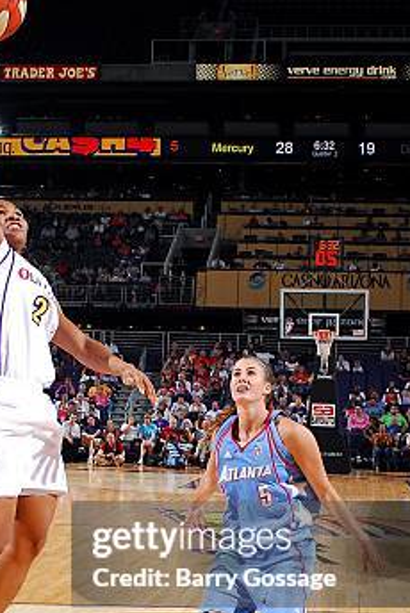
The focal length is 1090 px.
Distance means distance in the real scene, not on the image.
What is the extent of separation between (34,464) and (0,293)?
676mm

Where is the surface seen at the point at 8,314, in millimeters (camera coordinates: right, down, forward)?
(-764, 31, 4189)

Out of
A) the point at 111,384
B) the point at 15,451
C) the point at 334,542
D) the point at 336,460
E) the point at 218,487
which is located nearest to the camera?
the point at 15,451

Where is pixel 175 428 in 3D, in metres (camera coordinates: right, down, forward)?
(-0.59, 2.47, 21.86)

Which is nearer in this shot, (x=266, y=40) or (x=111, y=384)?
(x=111, y=384)

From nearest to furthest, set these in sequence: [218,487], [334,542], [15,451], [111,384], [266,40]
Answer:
[15,451]
[218,487]
[334,542]
[111,384]
[266,40]

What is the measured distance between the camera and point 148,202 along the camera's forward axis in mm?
33807

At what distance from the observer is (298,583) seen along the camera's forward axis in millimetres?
4660

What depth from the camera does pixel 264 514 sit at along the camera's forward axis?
4655 mm

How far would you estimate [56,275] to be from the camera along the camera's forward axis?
2906 cm

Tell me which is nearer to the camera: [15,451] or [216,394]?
[15,451]

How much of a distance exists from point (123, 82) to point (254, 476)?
2686 centimetres

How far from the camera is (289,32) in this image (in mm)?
33247

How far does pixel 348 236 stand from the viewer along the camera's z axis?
29842 millimetres

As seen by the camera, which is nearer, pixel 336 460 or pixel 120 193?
pixel 336 460

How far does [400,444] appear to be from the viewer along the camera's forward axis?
70.3 feet

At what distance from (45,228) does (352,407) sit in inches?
511

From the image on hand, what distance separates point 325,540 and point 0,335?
7.99 metres

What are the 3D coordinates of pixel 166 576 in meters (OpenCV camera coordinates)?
(-0.34, 2.40, 9.54)

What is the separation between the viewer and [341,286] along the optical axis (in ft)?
90.6

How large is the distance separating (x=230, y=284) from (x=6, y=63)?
9.47m

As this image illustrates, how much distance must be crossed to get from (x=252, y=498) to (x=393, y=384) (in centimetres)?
1973

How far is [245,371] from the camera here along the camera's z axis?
4.71 m
